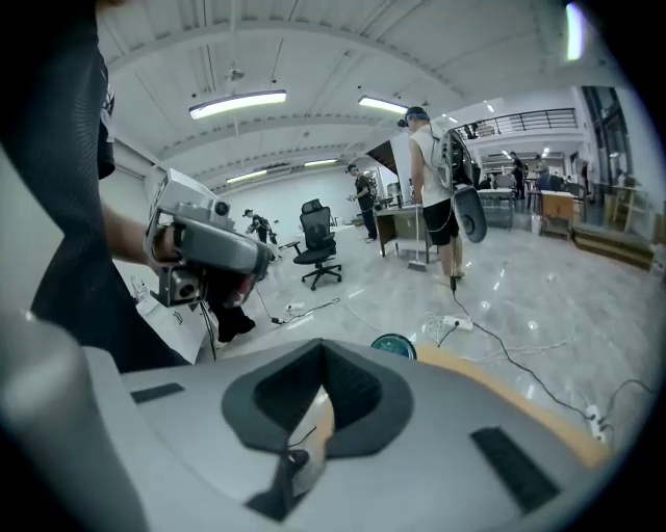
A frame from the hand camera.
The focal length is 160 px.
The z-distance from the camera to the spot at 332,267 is 91.8 inches.
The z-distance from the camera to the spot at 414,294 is 57.2 inches.
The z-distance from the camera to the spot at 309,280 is 93.7 inches.
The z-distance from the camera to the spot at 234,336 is 58.2 inches.
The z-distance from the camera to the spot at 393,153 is 151.9 inches.
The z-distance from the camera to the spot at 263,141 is 108.0 inches.
